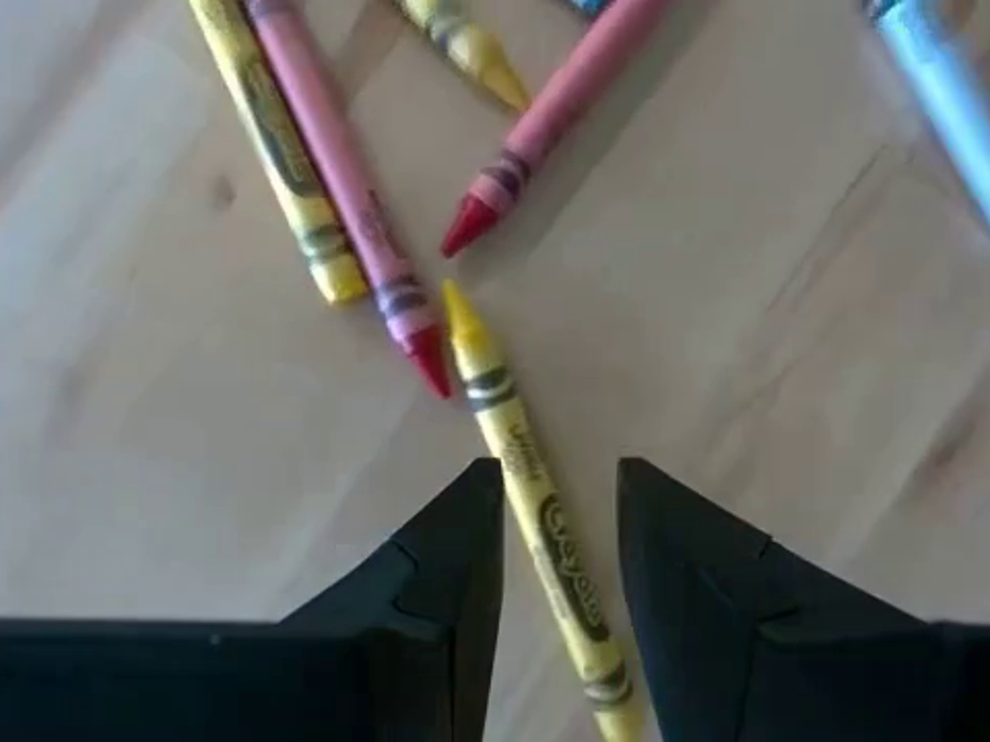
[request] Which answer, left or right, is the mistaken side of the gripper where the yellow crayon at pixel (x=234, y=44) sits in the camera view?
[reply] right
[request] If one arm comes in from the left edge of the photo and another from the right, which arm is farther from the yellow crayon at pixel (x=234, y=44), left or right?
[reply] right
